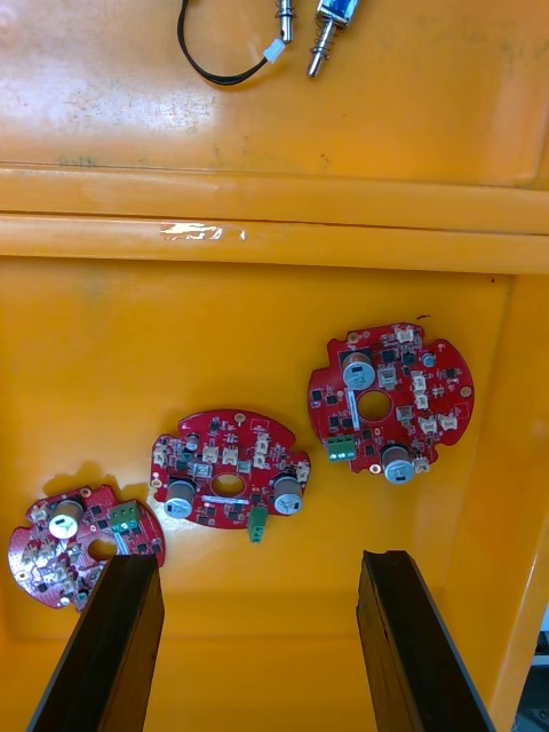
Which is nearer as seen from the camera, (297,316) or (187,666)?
(297,316)

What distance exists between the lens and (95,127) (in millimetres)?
211

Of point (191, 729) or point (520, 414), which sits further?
point (191, 729)

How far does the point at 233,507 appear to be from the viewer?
10.83 inches

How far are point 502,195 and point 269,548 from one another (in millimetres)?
243

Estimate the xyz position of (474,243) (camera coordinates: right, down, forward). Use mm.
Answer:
(80, -43, 170)

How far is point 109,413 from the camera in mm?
259

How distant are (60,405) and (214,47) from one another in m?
0.200

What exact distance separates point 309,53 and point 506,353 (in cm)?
18.5

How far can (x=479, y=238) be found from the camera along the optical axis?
169 mm

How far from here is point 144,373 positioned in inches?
9.89

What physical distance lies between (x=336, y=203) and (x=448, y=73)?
4.25 inches

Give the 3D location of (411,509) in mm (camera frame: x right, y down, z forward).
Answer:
(95, 100, 290)

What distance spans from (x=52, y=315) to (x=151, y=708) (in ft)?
0.858

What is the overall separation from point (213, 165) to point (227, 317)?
3.00 inches

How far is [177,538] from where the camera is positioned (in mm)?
290

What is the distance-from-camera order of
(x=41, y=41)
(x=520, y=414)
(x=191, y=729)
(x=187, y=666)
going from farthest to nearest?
(x=187, y=666)
(x=191, y=729)
(x=520, y=414)
(x=41, y=41)

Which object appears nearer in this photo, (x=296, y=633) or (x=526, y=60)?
(x=526, y=60)

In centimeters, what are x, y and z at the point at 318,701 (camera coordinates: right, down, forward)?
(3.7, 23.3, 29.8)

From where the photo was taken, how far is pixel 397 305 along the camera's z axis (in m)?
0.244

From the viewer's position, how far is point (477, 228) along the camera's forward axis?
6.65 inches

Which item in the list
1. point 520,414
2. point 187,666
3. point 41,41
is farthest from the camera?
point 187,666

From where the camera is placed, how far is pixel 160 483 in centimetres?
26.6
